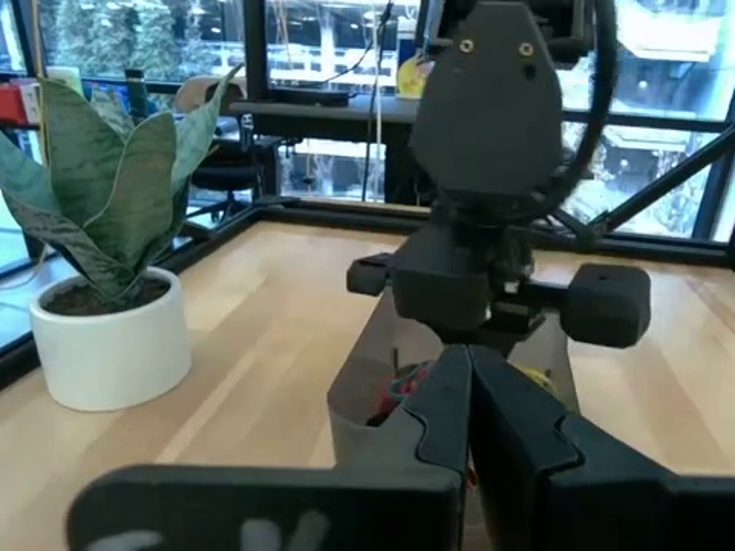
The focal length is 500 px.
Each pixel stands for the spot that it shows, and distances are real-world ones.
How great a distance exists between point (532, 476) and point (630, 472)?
0.48 inches

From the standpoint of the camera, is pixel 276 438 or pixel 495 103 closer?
pixel 495 103

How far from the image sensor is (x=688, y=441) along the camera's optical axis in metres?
0.338

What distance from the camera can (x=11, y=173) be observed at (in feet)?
1.052

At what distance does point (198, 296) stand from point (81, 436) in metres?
0.217

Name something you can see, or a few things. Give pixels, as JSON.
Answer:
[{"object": "bin", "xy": [360, 404]}]

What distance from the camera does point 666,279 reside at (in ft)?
2.054

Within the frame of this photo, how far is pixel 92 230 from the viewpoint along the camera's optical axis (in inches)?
12.53

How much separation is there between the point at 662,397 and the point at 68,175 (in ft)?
1.484

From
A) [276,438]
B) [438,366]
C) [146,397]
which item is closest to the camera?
[438,366]

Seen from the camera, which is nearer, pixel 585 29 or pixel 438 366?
pixel 438 366

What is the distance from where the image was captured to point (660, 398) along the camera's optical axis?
0.384 m

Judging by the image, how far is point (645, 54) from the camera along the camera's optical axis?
2650 millimetres

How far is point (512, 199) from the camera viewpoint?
20.5 cm

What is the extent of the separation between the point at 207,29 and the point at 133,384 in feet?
9.770

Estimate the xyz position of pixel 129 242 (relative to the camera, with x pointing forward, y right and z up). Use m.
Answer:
(0.341, -0.156, 0.022)

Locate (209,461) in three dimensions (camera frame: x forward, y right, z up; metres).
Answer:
(0.319, -0.099, -0.117)

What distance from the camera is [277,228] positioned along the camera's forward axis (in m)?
0.760
